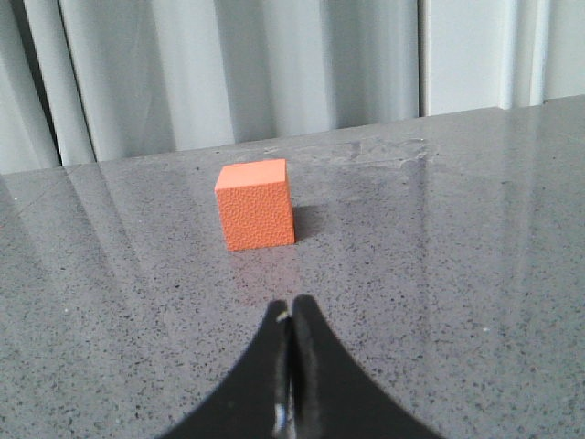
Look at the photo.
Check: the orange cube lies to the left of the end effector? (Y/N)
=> Y
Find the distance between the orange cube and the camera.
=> 35.8 centimeters
